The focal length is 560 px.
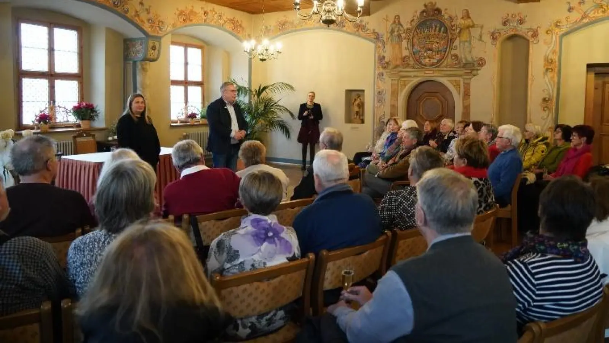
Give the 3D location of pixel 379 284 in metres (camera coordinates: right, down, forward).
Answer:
(0.23, 0.34, 1.70)

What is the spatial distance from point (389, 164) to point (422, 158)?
9.17 ft

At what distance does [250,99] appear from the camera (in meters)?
12.1

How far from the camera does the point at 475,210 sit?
73.0 inches

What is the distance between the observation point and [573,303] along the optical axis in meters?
2.02

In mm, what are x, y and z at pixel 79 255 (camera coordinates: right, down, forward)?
(-878, 327, 2182)

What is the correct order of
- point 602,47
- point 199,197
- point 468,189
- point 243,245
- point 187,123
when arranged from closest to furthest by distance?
point 468,189, point 243,245, point 199,197, point 602,47, point 187,123

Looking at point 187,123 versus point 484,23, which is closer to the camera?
point 484,23

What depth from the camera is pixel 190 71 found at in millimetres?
12008

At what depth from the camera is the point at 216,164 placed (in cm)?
661

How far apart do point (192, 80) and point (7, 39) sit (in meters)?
4.21

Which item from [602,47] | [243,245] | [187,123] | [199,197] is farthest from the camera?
[187,123]

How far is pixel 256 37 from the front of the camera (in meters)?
12.1

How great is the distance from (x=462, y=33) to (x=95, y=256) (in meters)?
8.99

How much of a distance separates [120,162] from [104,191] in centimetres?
16

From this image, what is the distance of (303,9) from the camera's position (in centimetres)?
1130

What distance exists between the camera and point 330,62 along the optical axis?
37.6ft

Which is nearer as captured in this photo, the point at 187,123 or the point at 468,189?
the point at 468,189

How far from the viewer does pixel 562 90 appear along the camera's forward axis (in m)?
9.37

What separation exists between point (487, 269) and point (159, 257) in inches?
38.4

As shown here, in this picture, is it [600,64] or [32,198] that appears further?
[600,64]

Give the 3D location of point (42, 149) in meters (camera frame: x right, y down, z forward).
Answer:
(-1.40, -0.12, 2.99)

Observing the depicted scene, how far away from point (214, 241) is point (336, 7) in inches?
185
